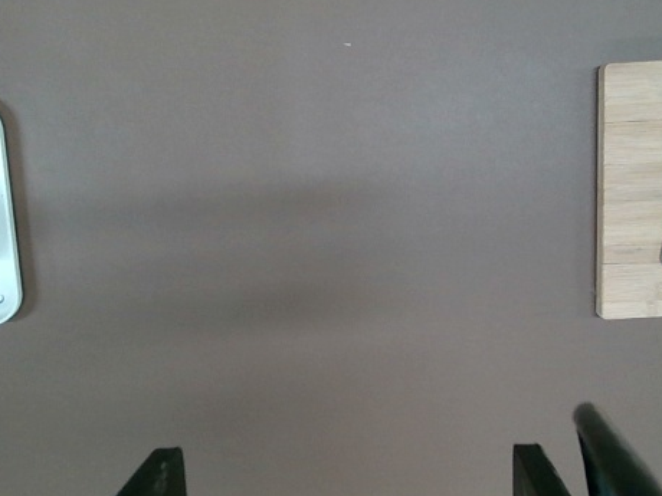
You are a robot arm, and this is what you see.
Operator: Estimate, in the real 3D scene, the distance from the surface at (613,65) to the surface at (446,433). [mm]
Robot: Roughly 388 millimetres.
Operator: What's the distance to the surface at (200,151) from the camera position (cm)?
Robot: Approximately 53.6 centimetres.
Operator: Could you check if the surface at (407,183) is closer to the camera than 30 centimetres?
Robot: Nope
